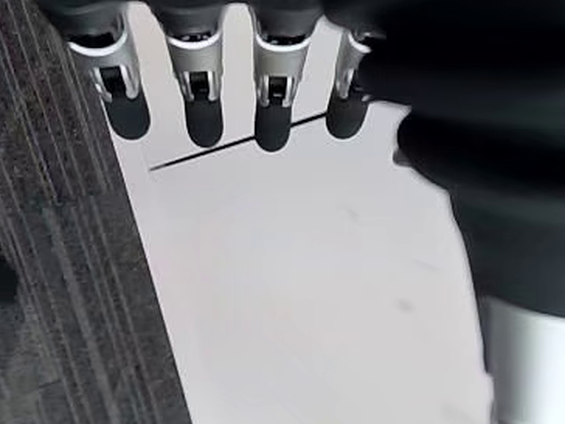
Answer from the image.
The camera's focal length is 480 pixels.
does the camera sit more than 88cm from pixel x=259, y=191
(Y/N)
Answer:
N
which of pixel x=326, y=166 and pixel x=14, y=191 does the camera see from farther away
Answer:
Pixel x=14, y=191, I'd say.
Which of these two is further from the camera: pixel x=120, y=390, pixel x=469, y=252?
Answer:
My answer is pixel x=120, y=390.
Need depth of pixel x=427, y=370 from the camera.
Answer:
Looks like 26cm.
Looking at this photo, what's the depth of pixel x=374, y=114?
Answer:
Close to 24cm.
